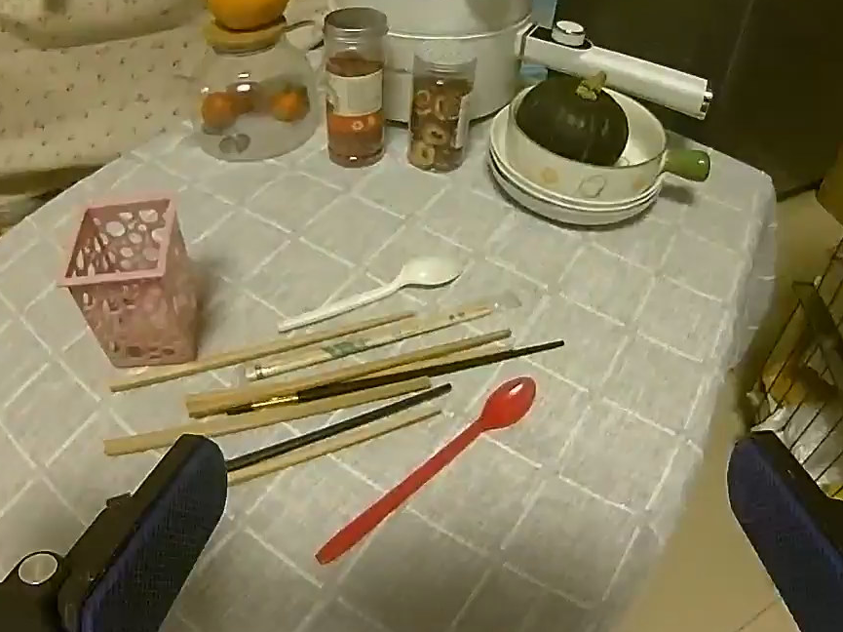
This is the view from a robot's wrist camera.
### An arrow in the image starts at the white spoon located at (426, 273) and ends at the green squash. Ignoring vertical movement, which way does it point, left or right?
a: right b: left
a: right

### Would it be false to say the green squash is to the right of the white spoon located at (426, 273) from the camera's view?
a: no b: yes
a: no

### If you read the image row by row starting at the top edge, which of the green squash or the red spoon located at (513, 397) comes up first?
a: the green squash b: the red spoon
a: the green squash

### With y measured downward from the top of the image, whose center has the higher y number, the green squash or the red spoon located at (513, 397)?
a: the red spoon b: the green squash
a: the red spoon

